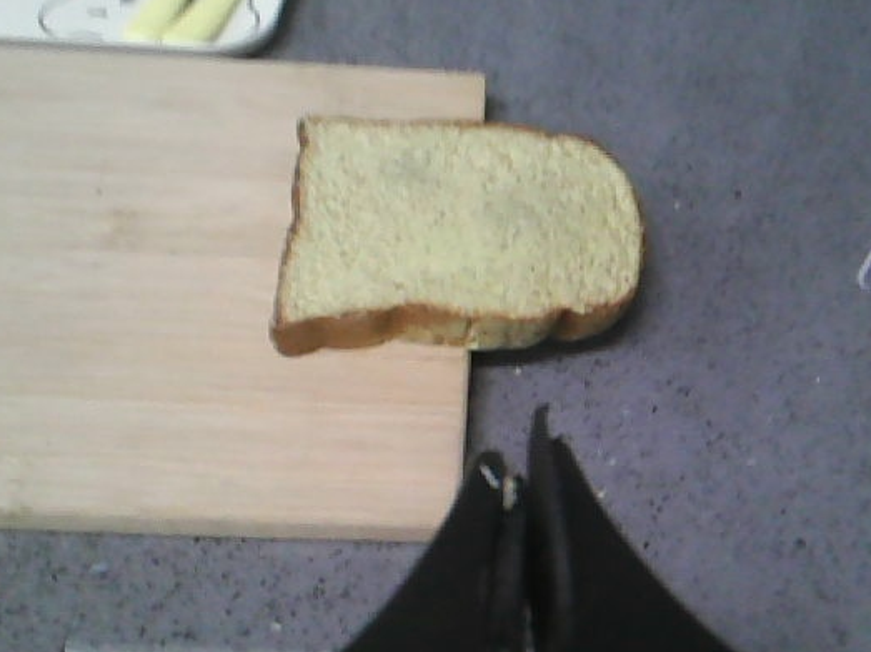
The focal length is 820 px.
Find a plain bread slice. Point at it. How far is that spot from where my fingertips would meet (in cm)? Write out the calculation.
Where the fingertips would meet: pixel (528, 511), depth ≈ 11.7 cm
Plain bread slice: pixel (453, 237), depth ≈ 31.9 cm
Forward = object depth - fingertip depth = 31.9 - 11.7 = 20.2 cm
Right of the fingertips ≈ -2.4 cm
Down from the fingertips ≈ -5.1 cm
Total distance = √(forward² + right² + down²) = √(20.2² + (-2.4)² + (-5.1)²) = 21.0 cm
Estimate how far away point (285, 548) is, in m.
0.271
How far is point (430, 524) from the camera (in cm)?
26.3
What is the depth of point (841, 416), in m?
0.315
